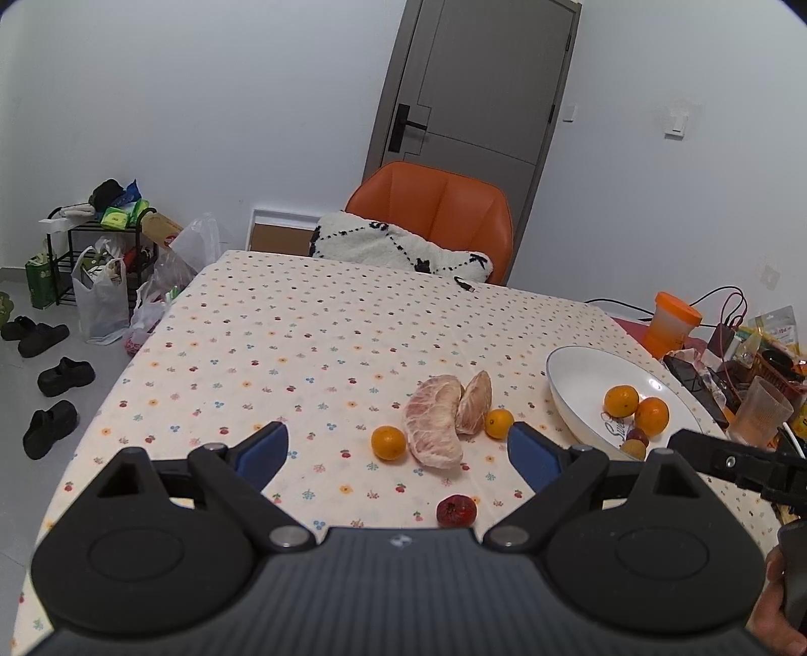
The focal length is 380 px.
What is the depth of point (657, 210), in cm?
100.1
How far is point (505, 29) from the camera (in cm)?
129.2
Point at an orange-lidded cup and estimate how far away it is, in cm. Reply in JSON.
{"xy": [674, 322], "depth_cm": 52.2}
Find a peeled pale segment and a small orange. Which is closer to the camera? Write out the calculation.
Peeled pale segment: pixel (429, 413), depth ≈ 27.3 cm
Small orange: pixel (388, 442), depth ≈ 24.7 cm
Compare the depths: 24.7 < 27.3
Closer to the camera: small orange
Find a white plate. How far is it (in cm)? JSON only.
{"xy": [581, 374], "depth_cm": 39.0}
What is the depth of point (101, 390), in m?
1.064
